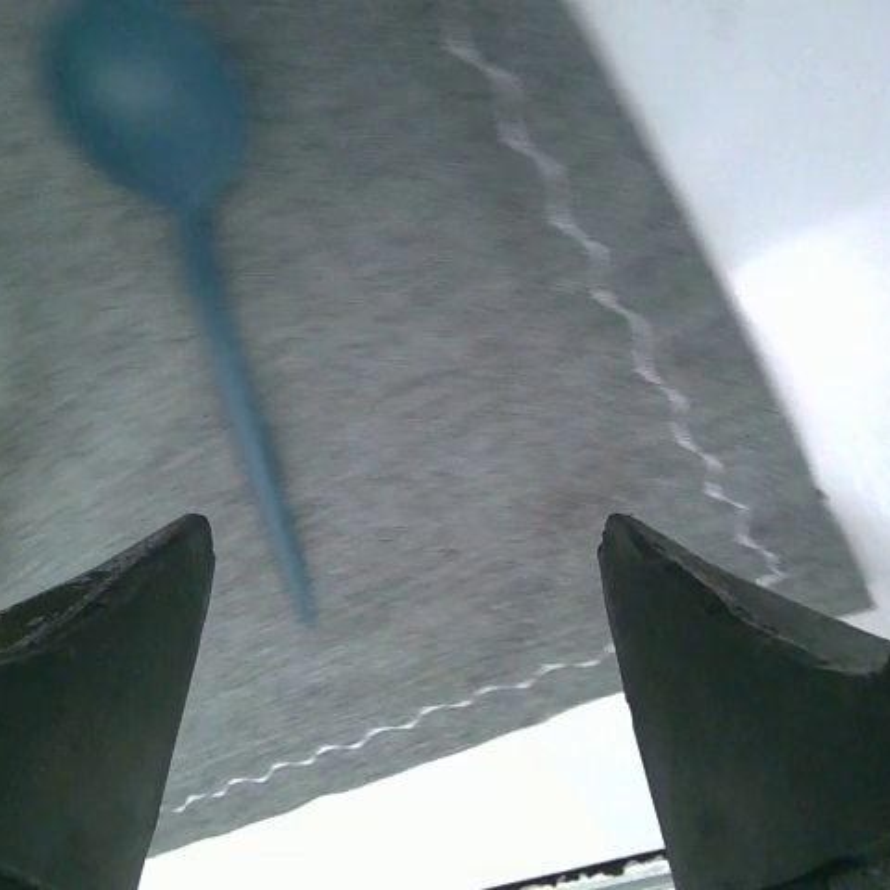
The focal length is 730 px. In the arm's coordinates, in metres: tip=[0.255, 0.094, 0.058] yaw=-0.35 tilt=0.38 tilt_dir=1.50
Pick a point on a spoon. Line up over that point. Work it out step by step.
Spoon: pixel (145, 93)
Where the gripper would land: (425, 414)
Gap right in the image: about -0.060 m
Gap up in the image: about 0.077 m
Image right, in the arm's axes = (cos(yaw), sin(yaw)) = (cos(-0.35), sin(-0.35)) = (0.939, -0.343)
Image up, in the arm's axes = (-sin(yaw), cos(yaw)) = (0.343, 0.939)
Move = gap right * image right + gap up * image up = -0.060 * (0.939, -0.343) + 0.077 * (0.343, 0.939) = (-0.030, 0.093) m
New position = tip + move = (0.255, 0.094) + (-0.030, 0.093) = (0.225, 0.187) m
Distance to move = sqrt((-0.030)^2 + 0.093^2) = 0.098 m
Lined up before the move (within 0.02 m)? 0.098 >= 0.02, so no
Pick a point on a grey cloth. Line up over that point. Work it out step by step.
Grey cloth: pixel (464, 412)
Where the gripper would land: (425, 414)
Gap right in the image: about 0.010 m
Gap up in the image: about 0.002 m
Image right, in the arm's axes = (cos(yaw), sin(yaw)) = (cos(-0.35), sin(-0.35)) = (0.939, -0.343)
Image up, in the arm's axes = (-sin(yaw), cos(yaw)) = (0.343, 0.939)
Move = gap right * image right + gap up * image up = 0.010 * (0.939, -0.343) + 0.002 * (0.343, 0.939) = (0.010, -0.002) m
New position = tip + move = (0.255, 0.094) + (0.010, -0.002) = (0.265, 0.092) m
Distance to move = sqrt(0.010^2 + (-0.002)^2) = 0.010 m
Lined up before the move (within 0.02 m)? 0.010 < 0.02, so yes
